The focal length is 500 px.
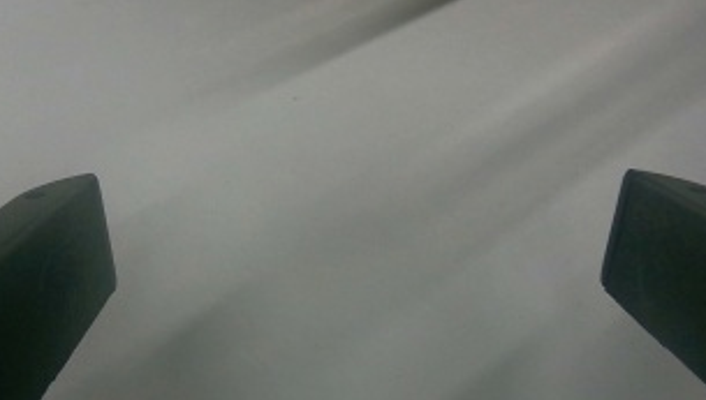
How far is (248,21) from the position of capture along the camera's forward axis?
159mm

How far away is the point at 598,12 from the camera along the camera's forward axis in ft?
0.575

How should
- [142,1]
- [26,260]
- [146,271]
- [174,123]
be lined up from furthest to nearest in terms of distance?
[142,1] > [174,123] > [146,271] > [26,260]

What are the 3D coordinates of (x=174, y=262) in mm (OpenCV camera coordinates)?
(-42, 15, 115)

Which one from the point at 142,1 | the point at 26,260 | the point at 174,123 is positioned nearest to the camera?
the point at 26,260

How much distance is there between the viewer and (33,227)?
0.204ft

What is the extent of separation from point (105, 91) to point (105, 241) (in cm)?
7.7

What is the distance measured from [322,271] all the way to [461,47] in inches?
3.49

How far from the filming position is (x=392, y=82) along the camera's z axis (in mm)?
150

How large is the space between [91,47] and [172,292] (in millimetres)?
86

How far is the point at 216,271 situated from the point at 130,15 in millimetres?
96

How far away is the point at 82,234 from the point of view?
7.2cm

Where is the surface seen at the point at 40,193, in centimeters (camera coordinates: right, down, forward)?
(-4.7, -0.1, 7.2)

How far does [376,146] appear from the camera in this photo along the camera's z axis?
13.7 cm

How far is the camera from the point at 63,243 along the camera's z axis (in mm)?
68

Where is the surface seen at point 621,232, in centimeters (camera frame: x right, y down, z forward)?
(3.7, 0.4, 7.1)

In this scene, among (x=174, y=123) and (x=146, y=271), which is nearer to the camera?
(x=146, y=271)

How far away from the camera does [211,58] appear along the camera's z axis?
14.9 cm

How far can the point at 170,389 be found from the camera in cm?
10.1

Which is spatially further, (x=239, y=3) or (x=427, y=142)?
(x=239, y=3)

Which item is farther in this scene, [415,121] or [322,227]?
[415,121]

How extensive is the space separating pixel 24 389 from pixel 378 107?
4.33 inches

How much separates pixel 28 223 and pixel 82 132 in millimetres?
78
